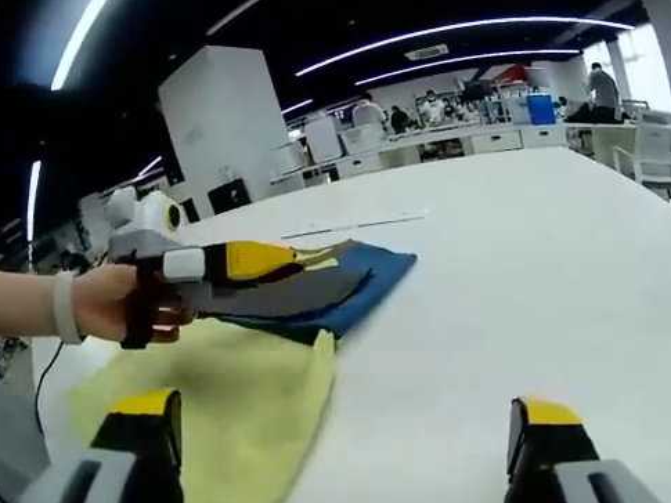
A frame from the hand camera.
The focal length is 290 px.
Q1. Could you estimate how far the surface at (389, 322) is from the camera? Reply in plain English.
A1. It's roughly 23 centimetres from the lens.

Q2. Could you estimate how far the surface at (210, 185) is from the camera? Reply in plain English.
A2. 301 centimetres or so.

Q3. please estimate depth for the surface at (187, 84)
Reply in plain English.
A3. Roughly 260 centimetres from the viewpoint.

Q4. How far off is the surface at (212, 176) from whoever took this picture? Reply in plain English.
A4. Around 295 centimetres.

Q5. Say the depth of the surface at (349, 440). Reply in plain English.
A5. 14 centimetres from the camera.

Q6. What distance is there between the surface at (392, 214) and the surface at (349, 440)? Reply in plain English.
A6. Looks like 41 centimetres.

Q7. Quick one: depth of the surface at (392, 214)? Reply in plain English.
A7. I'd estimate 50 centimetres.

Q8. Does the surface at (498, 89) sit beyond the 200 centimetres mark from the camera?
A8. yes

